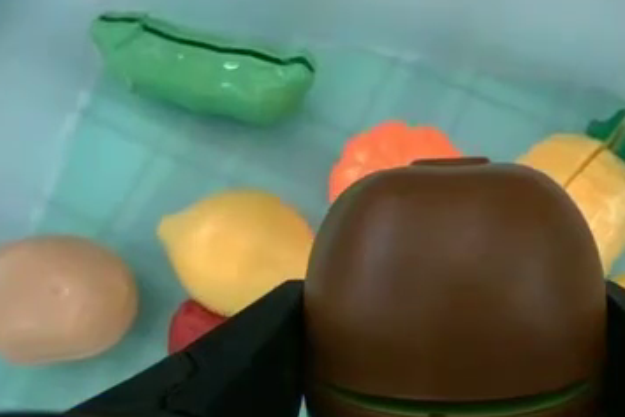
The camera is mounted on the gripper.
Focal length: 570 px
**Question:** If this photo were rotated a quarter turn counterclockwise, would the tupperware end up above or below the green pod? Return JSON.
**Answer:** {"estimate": "above"}

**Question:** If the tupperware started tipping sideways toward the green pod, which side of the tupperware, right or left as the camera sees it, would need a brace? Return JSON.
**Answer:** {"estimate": "left"}

